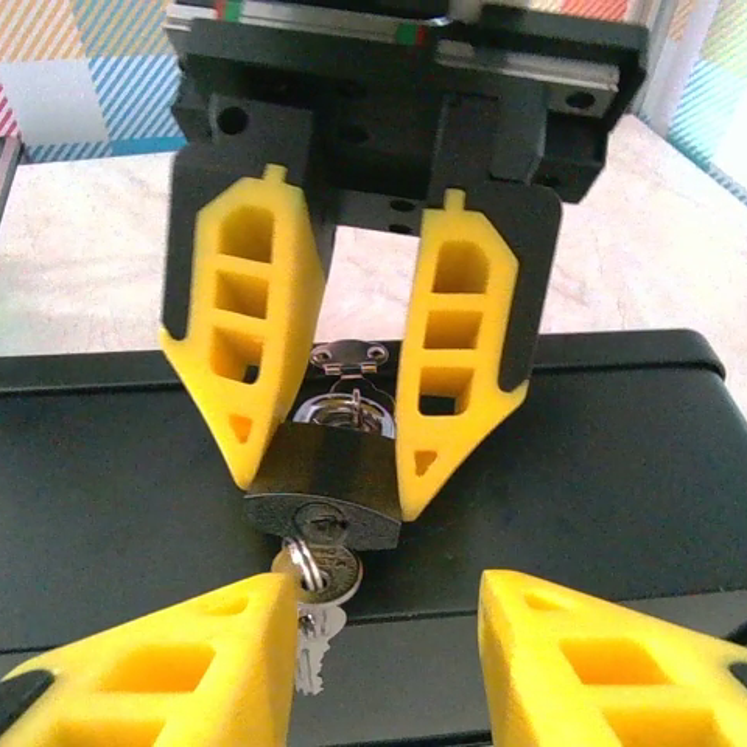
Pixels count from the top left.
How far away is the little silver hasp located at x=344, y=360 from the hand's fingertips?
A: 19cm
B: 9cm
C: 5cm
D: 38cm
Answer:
B: 9cm
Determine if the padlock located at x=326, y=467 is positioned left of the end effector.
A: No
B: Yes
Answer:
B: Yes
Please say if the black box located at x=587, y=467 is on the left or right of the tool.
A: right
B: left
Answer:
A: right
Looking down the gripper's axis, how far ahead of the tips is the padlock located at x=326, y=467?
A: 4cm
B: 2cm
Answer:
A: 4cm
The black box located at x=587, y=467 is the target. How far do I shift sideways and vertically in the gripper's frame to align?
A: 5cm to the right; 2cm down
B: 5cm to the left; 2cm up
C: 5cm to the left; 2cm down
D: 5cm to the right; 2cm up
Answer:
A: 5cm to the right; 2cm down
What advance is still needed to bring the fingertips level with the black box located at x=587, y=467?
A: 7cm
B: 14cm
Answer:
A: 7cm
